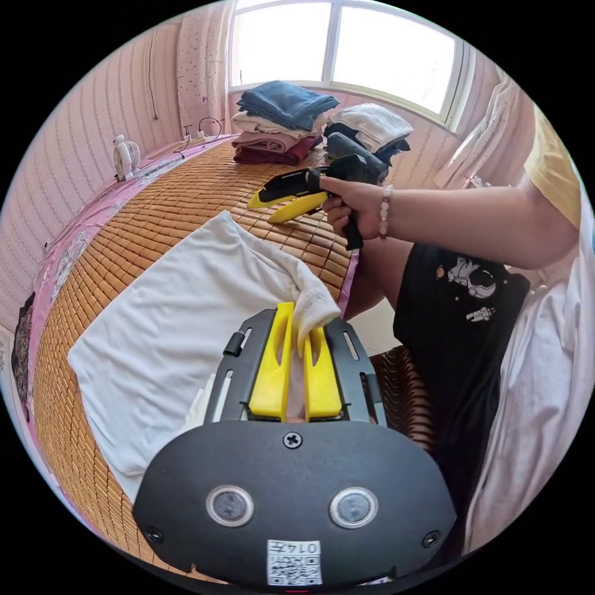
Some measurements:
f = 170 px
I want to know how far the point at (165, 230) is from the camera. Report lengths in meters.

Roughly 0.392 m

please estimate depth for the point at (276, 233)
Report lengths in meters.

Roughly 0.388 m

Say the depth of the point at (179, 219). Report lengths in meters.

Roughly 0.415 m

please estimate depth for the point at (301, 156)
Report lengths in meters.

Roughly 0.573 m

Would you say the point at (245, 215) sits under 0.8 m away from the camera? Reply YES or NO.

YES

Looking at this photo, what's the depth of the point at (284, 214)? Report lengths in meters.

Roughly 0.367 m

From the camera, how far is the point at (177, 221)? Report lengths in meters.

Roughly 0.408 m

